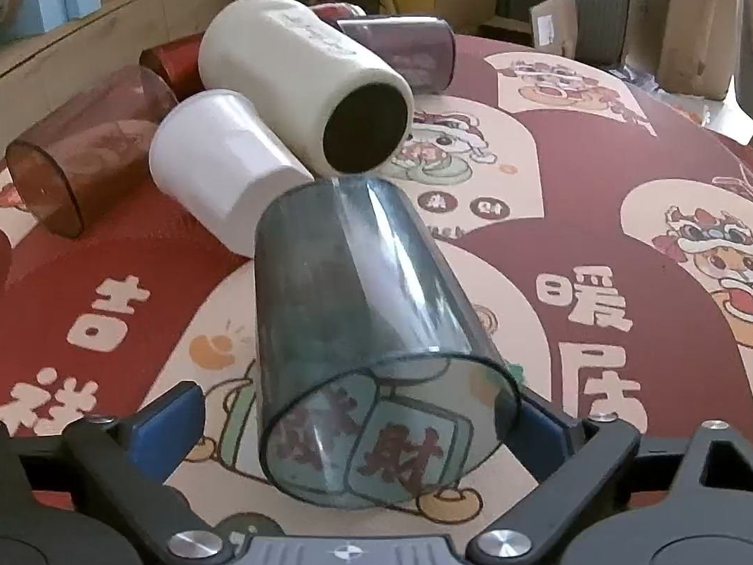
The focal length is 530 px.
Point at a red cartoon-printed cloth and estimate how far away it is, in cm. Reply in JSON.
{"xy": [674, 183], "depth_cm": 29.2}
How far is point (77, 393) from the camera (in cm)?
18.4
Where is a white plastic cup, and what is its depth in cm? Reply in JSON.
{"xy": [225, 169], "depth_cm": 21.8}
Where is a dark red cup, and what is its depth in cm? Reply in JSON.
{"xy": [168, 60], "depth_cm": 32.6}
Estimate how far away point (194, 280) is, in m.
0.233
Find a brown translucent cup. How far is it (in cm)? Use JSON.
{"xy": [84, 154], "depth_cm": 24.1}
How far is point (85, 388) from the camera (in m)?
0.185
